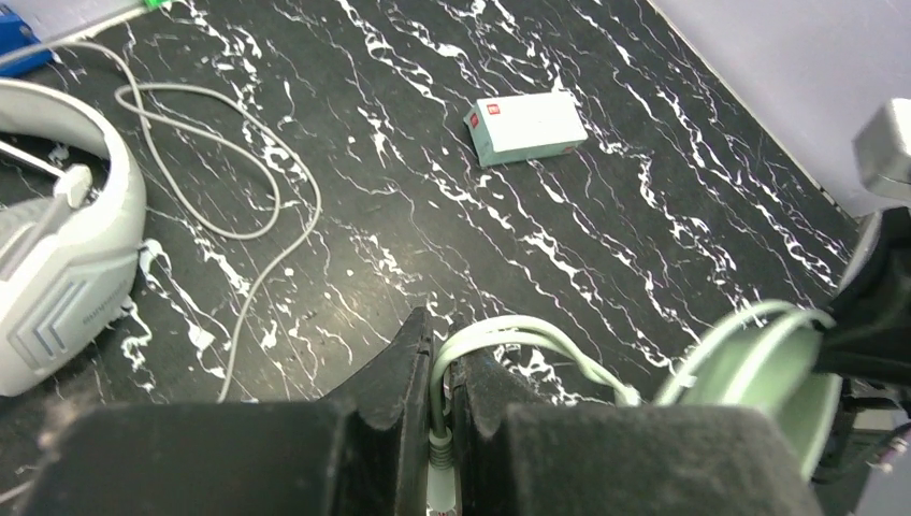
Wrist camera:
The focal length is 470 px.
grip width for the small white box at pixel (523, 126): 6.2 centimetres
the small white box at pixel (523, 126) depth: 45.4 centimetres
